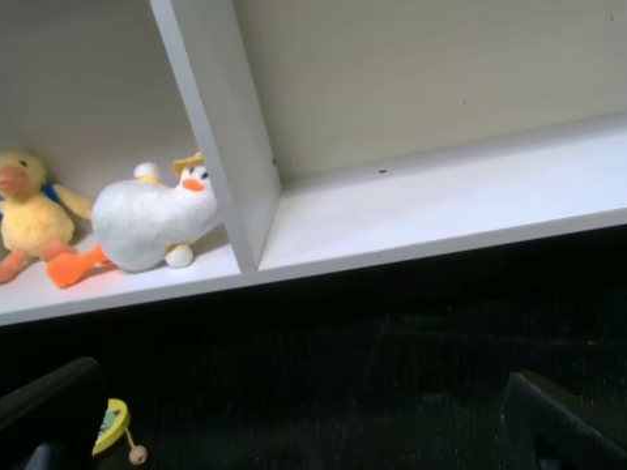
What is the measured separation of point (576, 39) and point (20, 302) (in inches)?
22.61

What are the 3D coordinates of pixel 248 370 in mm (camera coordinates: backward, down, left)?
(-355, 113, 54)

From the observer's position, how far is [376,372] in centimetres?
32.4

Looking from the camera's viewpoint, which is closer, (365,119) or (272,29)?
(272,29)

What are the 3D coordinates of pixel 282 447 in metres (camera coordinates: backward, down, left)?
(-0.286, 0.143, 0.021)

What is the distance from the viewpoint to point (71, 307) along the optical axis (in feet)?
1.11

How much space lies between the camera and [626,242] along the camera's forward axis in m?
0.39

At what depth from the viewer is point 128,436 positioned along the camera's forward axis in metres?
0.32

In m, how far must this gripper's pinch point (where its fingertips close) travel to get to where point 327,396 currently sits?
0.23

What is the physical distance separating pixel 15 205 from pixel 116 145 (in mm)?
114

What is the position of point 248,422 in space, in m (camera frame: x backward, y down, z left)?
(-0.309, 0.137, 0.047)

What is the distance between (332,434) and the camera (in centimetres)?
28.7

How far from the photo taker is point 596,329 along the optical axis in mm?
315

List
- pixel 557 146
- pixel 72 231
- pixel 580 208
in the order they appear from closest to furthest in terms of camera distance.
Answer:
pixel 580 208 → pixel 557 146 → pixel 72 231

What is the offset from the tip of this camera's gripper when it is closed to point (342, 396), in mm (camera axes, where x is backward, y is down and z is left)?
(-213, 87, -22)

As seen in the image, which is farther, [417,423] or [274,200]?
[274,200]

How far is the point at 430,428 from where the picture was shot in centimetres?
27.4

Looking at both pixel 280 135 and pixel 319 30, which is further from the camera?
pixel 280 135

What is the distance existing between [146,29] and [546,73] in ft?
1.31

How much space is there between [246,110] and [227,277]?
0.15 meters

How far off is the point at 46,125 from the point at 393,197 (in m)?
0.36

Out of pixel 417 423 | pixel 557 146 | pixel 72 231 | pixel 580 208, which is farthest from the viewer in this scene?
pixel 72 231

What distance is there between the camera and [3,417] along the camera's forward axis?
6.9cm

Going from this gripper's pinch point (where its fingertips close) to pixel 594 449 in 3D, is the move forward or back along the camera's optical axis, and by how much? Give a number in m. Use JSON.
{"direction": "back", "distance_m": 0.030}

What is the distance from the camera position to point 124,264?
1.150 feet

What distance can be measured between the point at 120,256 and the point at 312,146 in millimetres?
235

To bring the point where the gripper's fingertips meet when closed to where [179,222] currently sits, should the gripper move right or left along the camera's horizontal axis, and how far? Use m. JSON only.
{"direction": "left", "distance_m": 0.105}
